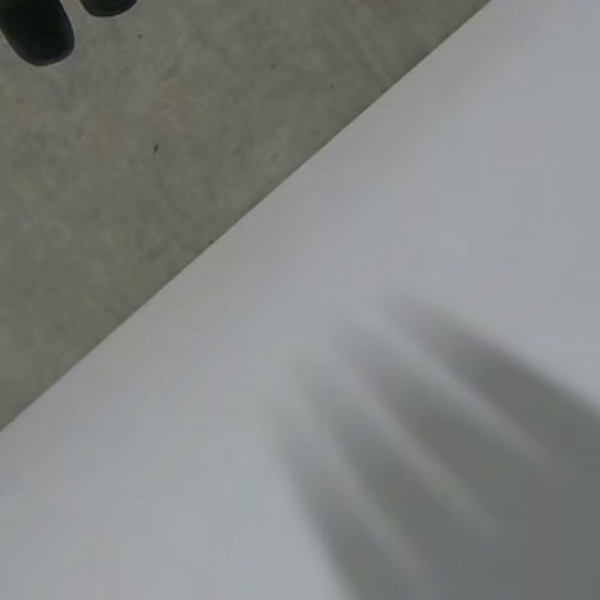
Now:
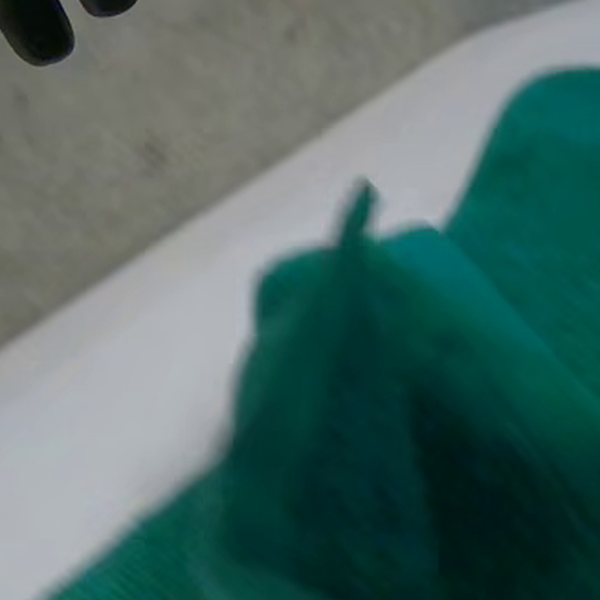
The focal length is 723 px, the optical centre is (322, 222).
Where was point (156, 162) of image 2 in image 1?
out of view
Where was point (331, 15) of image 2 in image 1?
out of view
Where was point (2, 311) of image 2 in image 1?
[398, 46]
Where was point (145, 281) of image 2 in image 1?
[528, 2]
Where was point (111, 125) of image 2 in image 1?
out of view
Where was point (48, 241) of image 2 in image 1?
out of view
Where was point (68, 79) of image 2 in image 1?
out of view
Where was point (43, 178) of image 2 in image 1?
out of view
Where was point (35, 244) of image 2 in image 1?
out of view
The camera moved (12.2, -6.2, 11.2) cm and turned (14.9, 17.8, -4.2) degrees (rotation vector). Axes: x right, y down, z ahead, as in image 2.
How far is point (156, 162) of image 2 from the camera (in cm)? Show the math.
Match in image 1: out of view, so can't triangulate
Estimated depth: about 67.0 cm
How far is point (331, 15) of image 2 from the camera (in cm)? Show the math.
Match in image 1: out of view, so can't triangulate
Estimated depth: about 78.8 cm
